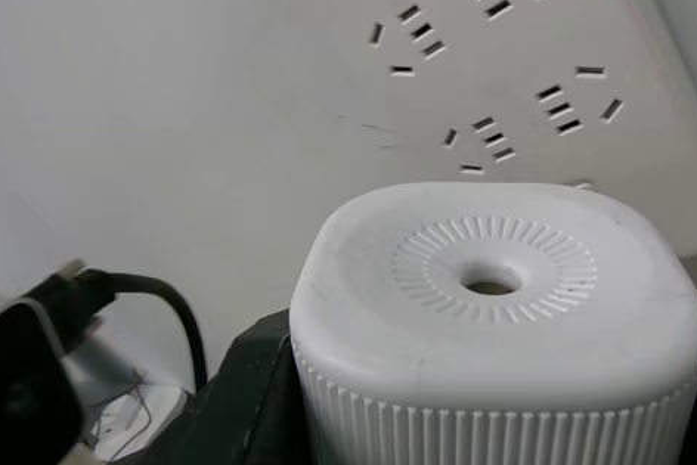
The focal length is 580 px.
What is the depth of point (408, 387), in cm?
6.4
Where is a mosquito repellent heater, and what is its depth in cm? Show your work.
Pixel: (499, 341)
Opposite edges: (304, 391), (696, 391)
Apparent size = 696 - 304 = 392 px
Actual size ≈ 4.8 cm
Distance from the camera = focal length · actual size / apparent size = 580 · 4.8 / 392 = 7.1 cm
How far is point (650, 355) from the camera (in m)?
0.066
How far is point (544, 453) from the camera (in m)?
0.065
